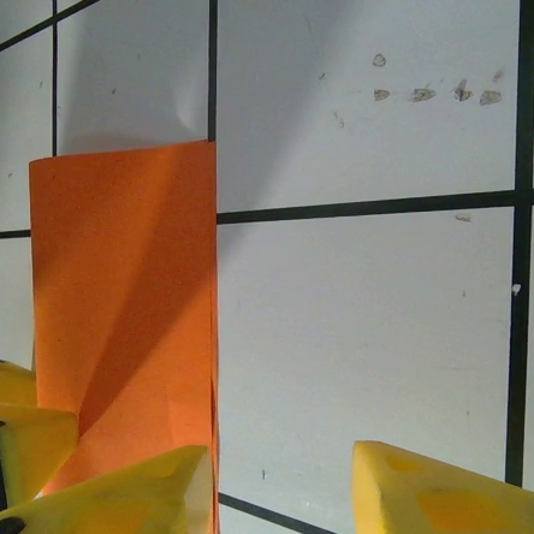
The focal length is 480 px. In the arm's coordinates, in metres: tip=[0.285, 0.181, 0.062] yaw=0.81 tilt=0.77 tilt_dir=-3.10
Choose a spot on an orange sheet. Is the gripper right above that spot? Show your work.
Orange sheet: pixel (123, 221)
Going straight down, the gripper lands at: (381, 418)
Gap right in the picture ≈ -0.100 m
Gap up in the picture ≈ 0.068 m
Picture right, in the arm's axes = (cos(yaw), sin(yaw)) = (cos(0.81), sin(0.81)) = (0.689, 0.724)
Picture up, in the arm's axes = (-sin(yaw), cos(yaw)) = (-0.724, 0.689)
Move = gap right × picture right + gap up × picture up = -0.100 × (0.689, 0.724) + 0.068 × (-0.724, 0.689) = (-0.118, -0.026) m
New position = tip + move = (0.285, 0.181) + (-0.118, -0.026) = (0.167, 0.155) m
Length of the move = √((-0.118)² + (-0.026)²) = 0.121 m
Lined up (within 0.02 m)? 0.121 ≥ 0.02, so no
